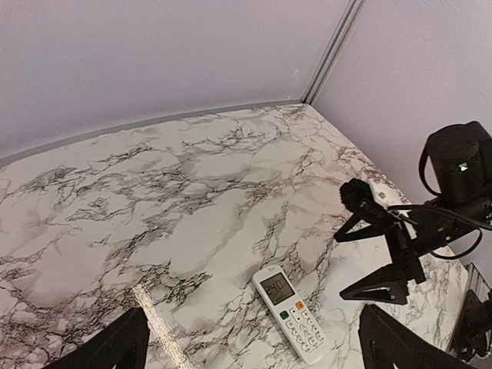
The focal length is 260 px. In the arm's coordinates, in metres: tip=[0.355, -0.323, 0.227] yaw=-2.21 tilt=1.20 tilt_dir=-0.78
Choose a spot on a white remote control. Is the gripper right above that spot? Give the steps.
White remote control: at (303, 330)
Spot straight below the gripper: (191, 364)
Offset right in the image ≈ 0.134 m
Offset up in the image ≈ 0.046 m
Image right, in the arm's axes = (cos(yaw), sin(yaw)) = (cos(-2.21), sin(-2.21)) = (-0.597, -0.803)
Image up, in the arm's axes = (-sin(yaw), cos(yaw)) = (0.803, -0.597)
Move = offset right * image right + offset up * image up = 0.134 * (-0.597, -0.803) + 0.046 * (0.803, -0.597) = (-0.043, -0.135) m
New position = tip + move = (0.355, -0.323) + (-0.043, -0.135) = (0.312, -0.458) m
Length of the move = sqrt((-0.043)^2 + (-0.135)^2) = 0.142 m
Lined up (within 0.02 m)? 0.142 >= 0.02, so no
